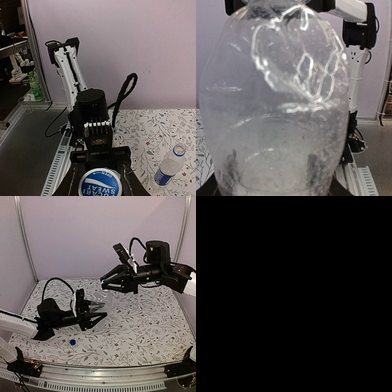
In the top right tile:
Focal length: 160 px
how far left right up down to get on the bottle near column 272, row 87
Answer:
right: 0.0 centimetres; up: 6.1 centimetres
